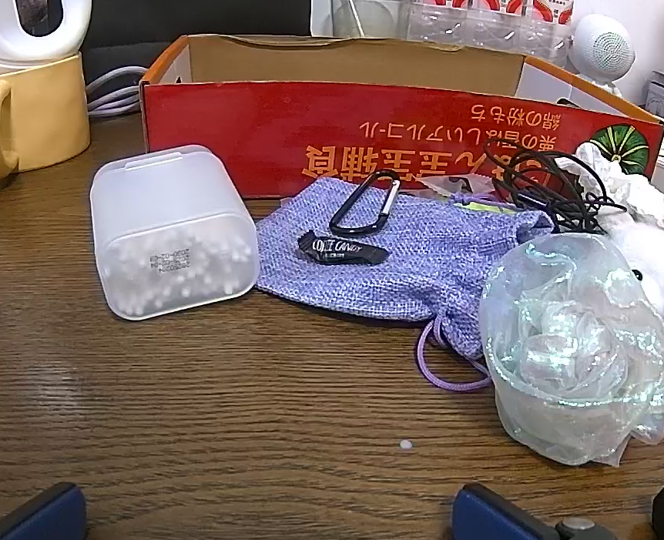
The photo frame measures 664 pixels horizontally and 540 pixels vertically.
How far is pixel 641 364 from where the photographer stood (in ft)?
0.509

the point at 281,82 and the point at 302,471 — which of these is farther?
the point at 281,82

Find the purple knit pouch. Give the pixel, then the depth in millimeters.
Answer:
(367, 289), 235 millimeters

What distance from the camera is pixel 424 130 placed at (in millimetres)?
318

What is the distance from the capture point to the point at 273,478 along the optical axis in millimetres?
160

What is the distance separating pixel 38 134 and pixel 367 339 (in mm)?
292

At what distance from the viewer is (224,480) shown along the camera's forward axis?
0.158 m

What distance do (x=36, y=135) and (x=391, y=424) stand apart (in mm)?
328

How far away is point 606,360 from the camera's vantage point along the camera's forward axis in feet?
0.507

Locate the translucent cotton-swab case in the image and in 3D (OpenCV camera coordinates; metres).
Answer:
(172,240), at (-0.061, -0.012, 0.214)

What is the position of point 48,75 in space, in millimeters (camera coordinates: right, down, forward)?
(-193, -143, 353)

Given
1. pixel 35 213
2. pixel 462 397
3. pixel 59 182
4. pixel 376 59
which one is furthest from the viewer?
pixel 376 59

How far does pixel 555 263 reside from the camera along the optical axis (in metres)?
0.173

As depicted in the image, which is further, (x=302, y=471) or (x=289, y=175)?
(x=289, y=175)

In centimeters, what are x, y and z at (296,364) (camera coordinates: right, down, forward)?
(-1.3, 3.4, 20.6)

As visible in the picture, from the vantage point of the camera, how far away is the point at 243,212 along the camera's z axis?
230 millimetres

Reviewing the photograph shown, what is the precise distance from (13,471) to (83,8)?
347 mm

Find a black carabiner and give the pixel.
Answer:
(368, 203)

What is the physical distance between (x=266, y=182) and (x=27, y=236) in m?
0.139

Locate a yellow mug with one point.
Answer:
[29, 121]

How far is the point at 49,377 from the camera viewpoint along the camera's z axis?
0.190 m
